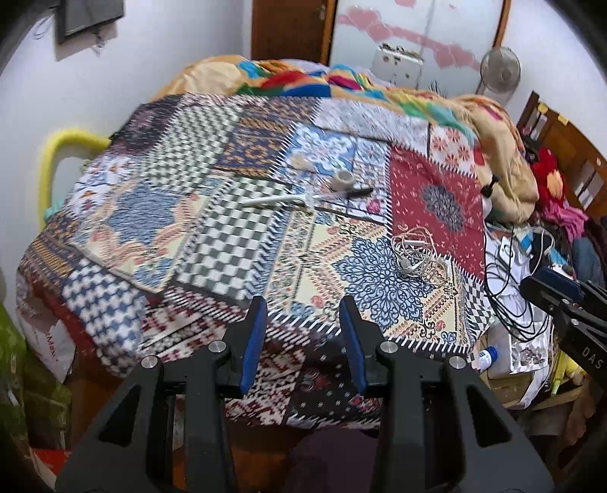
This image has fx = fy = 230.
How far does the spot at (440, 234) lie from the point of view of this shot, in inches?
I'd say 13.2 inches.
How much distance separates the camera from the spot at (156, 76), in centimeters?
100.2 centimeters.
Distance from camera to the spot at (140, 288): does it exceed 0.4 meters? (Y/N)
N
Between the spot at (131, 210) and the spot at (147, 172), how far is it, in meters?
About 0.100 meters.
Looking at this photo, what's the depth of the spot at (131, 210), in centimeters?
Estimated at 31.5 centimeters.
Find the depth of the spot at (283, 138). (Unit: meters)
0.431 meters from the camera.
